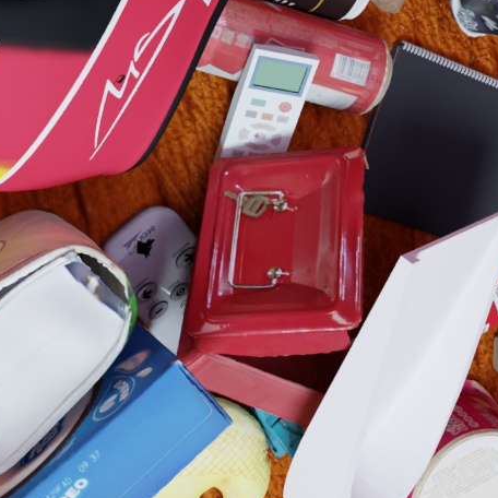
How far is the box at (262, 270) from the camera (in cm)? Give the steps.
Endpoints: (351, 147), (304, 427)
Actual size ≈ 21.3 cm
Size in the image = √((351 - 304)² + (427 - 147)²) = 284 px
Focal length ≈ 1000 px
Depth = focal length × actual size / size in the image = 1000 × 21.3 / 284 = 75.0 cm
